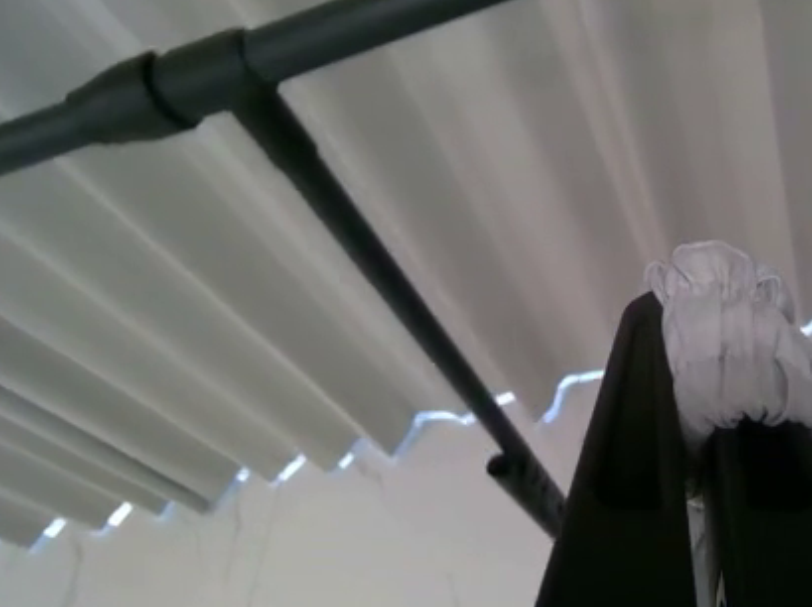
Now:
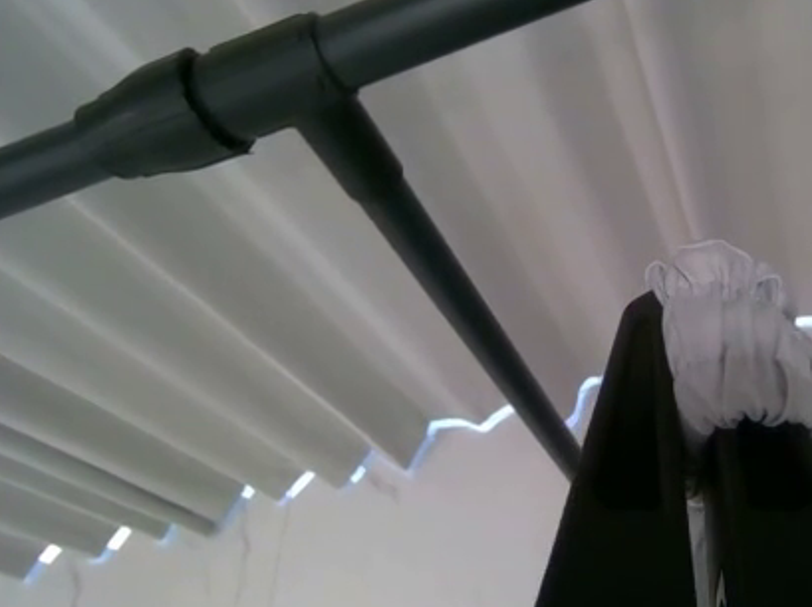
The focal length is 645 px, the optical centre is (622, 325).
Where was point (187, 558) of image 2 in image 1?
[182, 534]
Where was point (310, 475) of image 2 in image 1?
[302, 458]
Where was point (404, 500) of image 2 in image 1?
[388, 487]
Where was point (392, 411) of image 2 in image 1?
[381, 402]
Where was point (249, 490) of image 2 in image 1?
[244, 471]
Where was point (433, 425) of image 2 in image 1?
[420, 417]
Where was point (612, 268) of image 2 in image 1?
[587, 270]
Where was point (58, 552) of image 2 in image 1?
[63, 525]
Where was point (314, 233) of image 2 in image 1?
[311, 227]
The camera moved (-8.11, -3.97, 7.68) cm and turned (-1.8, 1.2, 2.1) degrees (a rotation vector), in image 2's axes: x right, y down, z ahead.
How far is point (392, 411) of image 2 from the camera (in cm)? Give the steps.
Match in image 1: (381, 402)
Lens distortion: small
With the camera's turn undone = (381, 402) rotated by (1.8, -1.2, -2.1) degrees = (369, 391)
Parallax in x = 369 - 392 = -23 px
Pixels from centre = 369 - 622 = -253 px
Depth = (focal length * move right - pixels from centre * move ahead) / parallax = (645 * (-8.11) - (-253) * 7.68) / (-23) = (-5230.95 - (-1943.04)) / (-23) = -3287.91 / (-23) = 143.0 cm
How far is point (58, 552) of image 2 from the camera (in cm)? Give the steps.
Match in image 1: (63, 525)
Lens distortion: too large to triangulate
Estimated depth ~ 160.0 cm
